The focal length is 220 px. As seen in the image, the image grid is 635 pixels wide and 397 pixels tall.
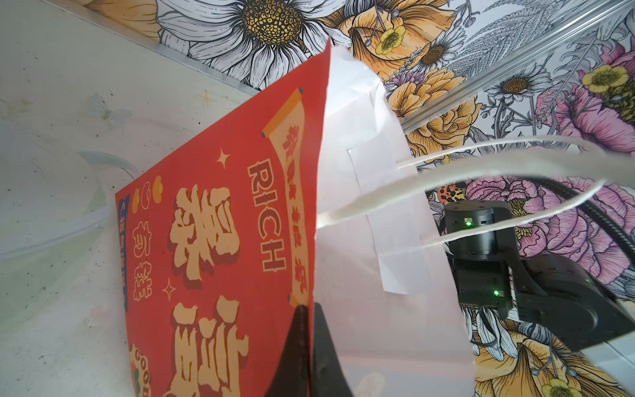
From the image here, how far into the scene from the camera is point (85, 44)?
28.8cm

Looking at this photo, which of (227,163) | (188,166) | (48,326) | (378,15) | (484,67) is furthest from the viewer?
(484,67)

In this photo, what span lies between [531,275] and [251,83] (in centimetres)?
55.5

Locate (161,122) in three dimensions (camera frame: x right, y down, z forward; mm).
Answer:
(-214, -94, 324)

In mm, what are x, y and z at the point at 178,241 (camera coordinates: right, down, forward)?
(-94, 34, 160)

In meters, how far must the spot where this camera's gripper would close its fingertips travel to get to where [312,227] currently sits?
0.039

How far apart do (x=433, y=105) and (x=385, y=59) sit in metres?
0.302

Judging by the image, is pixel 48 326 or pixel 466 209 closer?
pixel 48 326

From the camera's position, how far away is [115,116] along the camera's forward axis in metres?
0.285

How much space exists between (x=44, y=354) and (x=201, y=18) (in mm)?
434

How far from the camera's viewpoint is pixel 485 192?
636mm

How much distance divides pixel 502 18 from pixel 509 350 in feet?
2.465

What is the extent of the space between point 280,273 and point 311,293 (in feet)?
0.070

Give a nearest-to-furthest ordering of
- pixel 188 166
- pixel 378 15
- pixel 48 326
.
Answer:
1. pixel 188 166
2. pixel 48 326
3. pixel 378 15

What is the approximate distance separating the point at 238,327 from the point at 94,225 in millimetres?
230

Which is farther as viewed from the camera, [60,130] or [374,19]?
[374,19]

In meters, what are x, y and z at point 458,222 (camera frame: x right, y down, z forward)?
(0.183, 0.035, 0.273)

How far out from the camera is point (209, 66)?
444mm

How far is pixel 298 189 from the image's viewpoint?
9.4 cm

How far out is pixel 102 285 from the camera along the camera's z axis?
0.225m

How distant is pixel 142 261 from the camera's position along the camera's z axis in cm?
19.8

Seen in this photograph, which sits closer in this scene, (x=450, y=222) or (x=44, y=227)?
(x=44, y=227)

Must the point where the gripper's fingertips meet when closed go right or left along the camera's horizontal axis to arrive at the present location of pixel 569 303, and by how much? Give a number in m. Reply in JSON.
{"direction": "right", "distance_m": 0.255}

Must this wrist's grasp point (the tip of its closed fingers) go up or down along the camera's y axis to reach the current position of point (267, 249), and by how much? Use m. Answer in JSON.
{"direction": "up", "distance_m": 0.025}

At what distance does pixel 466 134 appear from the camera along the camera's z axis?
2.223 ft

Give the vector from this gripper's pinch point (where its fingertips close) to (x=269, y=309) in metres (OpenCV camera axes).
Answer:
(-0.017, -0.001, 0.007)

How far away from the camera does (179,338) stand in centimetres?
15.1
